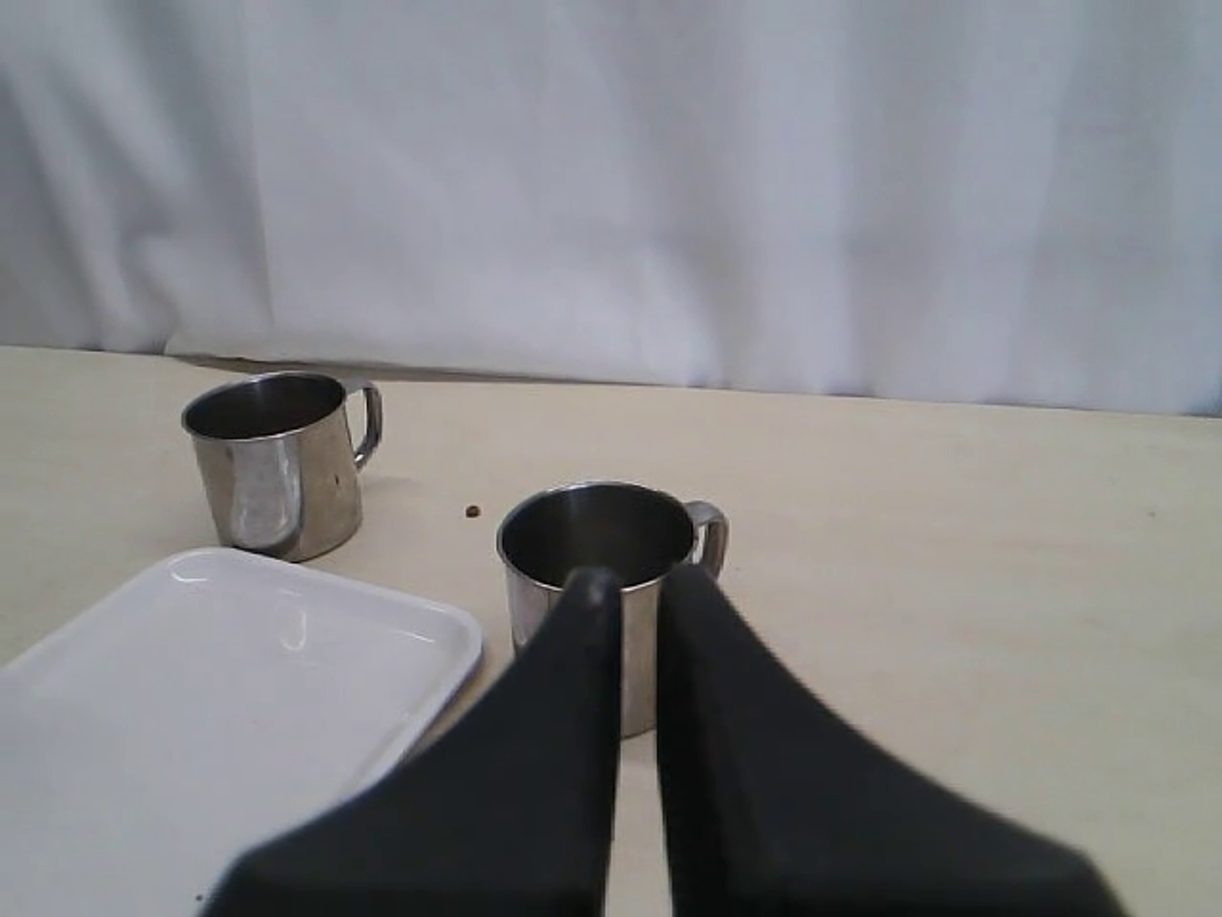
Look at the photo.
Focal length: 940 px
estimated width of the table mug seen at (277, 459) (m)	0.087
